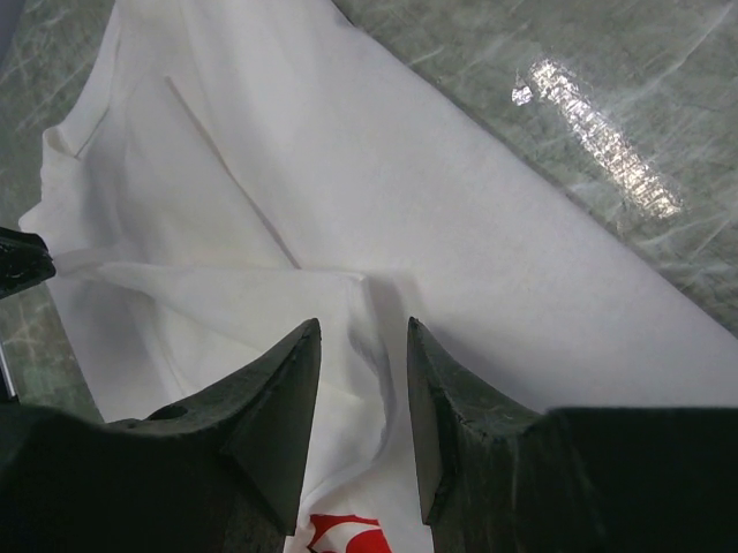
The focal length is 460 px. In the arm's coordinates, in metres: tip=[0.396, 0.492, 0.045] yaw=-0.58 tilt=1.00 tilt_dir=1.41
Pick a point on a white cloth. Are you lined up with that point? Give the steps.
White cloth: at (251, 173)
Where the gripper would land if lowered straight down: (381, 326)
Offset right in the image ~ -0.072 m
Offset up in the image ~ 0.064 m
Image right, in the arm's axes = (cos(yaw), sin(yaw)) = (cos(-0.58), sin(-0.58)) = (0.836, -0.548)
Image up, in the arm's axes = (-sin(yaw), cos(yaw)) = (0.548, 0.836)
Move = offset right * image right + offset up * image up = -0.072 * (0.836, -0.548) + 0.064 * (0.548, 0.836) = (-0.025, 0.093) m
New position = tip + move = (0.396, 0.492) + (-0.025, 0.093) = (0.371, 0.585) m
Length of the move = sqrt((-0.025)**2 + 0.093**2) = 0.096 m
Lined up (within 0.02 m)? 0.096 >= 0.02, so no
